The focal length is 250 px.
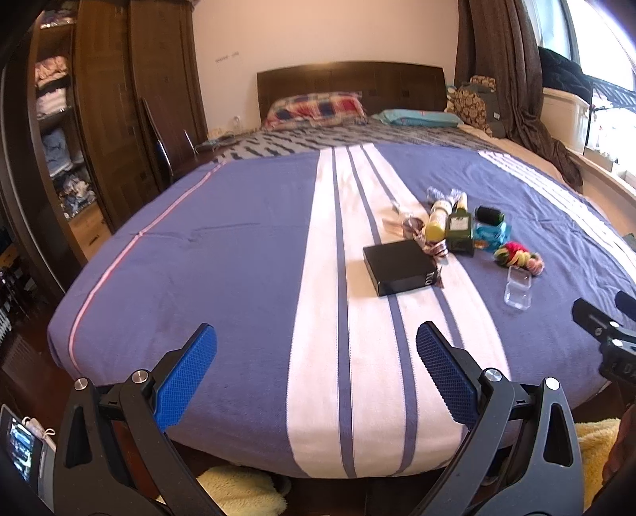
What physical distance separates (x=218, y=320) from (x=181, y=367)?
0.630 ft

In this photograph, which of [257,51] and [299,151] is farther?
[257,51]

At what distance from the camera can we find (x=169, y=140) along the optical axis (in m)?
1.293

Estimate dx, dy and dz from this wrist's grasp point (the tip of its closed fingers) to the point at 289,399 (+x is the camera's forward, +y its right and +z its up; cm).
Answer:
(4.9, -2.5, -8.4)

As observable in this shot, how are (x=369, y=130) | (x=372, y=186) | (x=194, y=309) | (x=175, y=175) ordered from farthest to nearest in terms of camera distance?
(x=175, y=175) → (x=369, y=130) → (x=372, y=186) → (x=194, y=309)

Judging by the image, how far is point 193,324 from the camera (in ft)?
0.824

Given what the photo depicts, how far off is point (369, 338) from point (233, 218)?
35.2 cm

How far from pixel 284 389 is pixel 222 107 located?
218.4cm

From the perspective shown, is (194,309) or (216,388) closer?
(216,388)

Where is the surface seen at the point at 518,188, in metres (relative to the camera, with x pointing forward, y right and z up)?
(0.483, 0.539, 0.185)

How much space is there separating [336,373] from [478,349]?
133 mm

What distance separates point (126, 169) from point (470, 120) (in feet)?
7.342

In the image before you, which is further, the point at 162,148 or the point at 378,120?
the point at 378,120

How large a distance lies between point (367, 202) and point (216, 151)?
138.5 centimetres

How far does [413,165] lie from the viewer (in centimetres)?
60.9

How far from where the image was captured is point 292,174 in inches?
25.07

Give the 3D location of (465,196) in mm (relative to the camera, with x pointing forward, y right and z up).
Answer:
(404, 282, 117)

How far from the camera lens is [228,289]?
0.960 ft

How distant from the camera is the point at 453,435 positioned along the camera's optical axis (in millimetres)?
146

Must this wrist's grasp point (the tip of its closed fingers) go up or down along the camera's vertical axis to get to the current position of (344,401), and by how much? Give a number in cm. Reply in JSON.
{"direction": "down", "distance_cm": 8.2}

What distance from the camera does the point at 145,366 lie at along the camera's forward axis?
0.204 metres

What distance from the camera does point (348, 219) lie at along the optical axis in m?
0.402

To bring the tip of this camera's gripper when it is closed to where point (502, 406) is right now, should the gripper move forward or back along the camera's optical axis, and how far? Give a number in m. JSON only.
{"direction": "back", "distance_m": 0.084}

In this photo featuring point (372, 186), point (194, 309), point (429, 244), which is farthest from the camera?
point (372, 186)

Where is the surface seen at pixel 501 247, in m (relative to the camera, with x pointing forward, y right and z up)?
(0.262, 0.242, 0.013)

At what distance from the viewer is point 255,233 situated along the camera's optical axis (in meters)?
0.397

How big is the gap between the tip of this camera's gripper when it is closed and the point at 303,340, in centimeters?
10.3
